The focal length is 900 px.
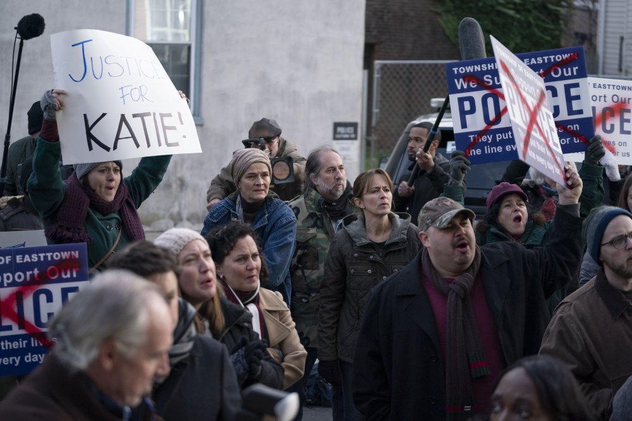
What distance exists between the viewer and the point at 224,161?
12.0m

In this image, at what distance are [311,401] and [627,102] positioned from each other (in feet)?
11.2

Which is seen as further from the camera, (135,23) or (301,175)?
(135,23)

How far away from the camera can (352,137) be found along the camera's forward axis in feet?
41.0

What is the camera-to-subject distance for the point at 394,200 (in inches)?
316

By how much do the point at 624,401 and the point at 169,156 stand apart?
11.0ft

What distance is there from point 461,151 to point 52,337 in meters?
2.84

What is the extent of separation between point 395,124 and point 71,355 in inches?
688

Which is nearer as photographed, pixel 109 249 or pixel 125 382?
pixel 125 382

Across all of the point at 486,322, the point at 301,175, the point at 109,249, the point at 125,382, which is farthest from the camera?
the point at 301,175

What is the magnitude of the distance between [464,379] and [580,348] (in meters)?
0.55

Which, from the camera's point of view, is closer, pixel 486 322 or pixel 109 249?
pixel 486 322

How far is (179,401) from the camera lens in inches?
122

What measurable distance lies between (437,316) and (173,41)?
337 inches

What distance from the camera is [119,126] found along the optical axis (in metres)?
5.23

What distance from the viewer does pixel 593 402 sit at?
3.81m

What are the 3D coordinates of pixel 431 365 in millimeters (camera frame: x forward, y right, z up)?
(4285, 547, -738)

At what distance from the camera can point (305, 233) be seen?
20.4ft

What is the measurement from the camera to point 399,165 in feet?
31.2

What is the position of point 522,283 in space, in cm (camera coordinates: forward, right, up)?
(443, 102, -36)

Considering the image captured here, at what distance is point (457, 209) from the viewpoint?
4.45 m

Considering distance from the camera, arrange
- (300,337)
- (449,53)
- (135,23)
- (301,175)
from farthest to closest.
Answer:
(449,53)
(135,23)
(301,175)
(300,337)

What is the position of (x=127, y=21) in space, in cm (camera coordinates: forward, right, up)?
(1166, -244, 244)
